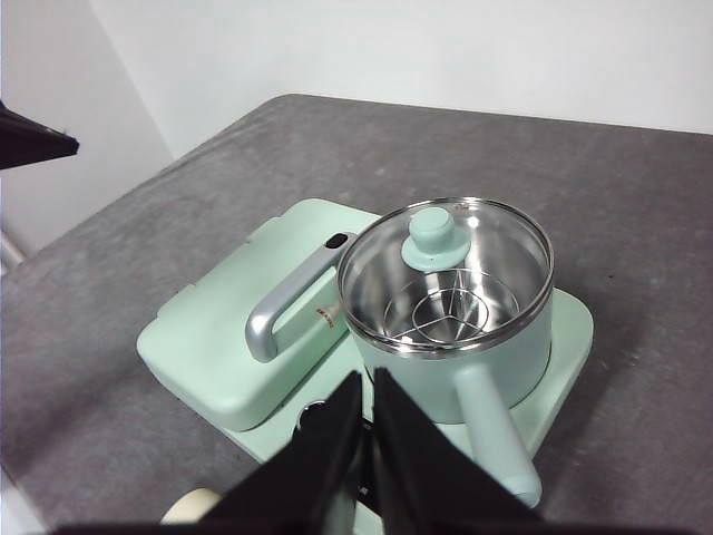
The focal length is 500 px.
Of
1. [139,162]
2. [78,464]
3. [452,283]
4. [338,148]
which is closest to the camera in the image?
[452,283]

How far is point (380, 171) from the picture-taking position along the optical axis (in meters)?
0.766

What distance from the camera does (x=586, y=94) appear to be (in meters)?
0.706

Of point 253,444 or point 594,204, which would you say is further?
point 594,204

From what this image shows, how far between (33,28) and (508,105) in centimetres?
122.0

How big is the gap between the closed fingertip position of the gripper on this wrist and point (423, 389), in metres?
0.233

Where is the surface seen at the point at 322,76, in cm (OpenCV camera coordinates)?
(-8.6, -37.9, 100.8)

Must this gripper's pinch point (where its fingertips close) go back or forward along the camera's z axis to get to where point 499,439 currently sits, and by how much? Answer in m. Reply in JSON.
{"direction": "forward", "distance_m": 0.162}

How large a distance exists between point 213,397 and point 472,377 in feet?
0.693

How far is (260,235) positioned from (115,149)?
120.1 cm

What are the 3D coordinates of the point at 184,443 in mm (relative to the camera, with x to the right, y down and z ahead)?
(-173, 169, 482)

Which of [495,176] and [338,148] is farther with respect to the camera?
[338,148]

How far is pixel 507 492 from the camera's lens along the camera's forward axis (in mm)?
73

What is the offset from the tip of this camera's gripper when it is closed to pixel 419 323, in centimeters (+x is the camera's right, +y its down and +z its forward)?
(4.1, 1.5, 26.4)

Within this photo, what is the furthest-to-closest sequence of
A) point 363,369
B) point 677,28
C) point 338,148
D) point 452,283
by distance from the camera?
point 338,148
point 677,28
point 363,369
point 452,283

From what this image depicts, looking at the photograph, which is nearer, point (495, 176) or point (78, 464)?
point (78, 464)

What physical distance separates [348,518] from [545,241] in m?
0.296

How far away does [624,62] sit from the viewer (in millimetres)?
649

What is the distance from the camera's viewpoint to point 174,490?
446mm

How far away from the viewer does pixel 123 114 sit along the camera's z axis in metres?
1.509

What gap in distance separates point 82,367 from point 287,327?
0.328 meters

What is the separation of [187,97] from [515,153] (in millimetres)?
1021

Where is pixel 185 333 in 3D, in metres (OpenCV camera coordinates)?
(-0.165, 0.063, 0.462)

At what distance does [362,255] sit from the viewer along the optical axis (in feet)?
1.324

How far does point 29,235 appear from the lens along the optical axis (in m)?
1.398

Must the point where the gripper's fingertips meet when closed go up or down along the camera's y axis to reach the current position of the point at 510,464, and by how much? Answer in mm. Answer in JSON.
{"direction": "down", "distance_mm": 77}

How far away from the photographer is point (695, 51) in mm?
591
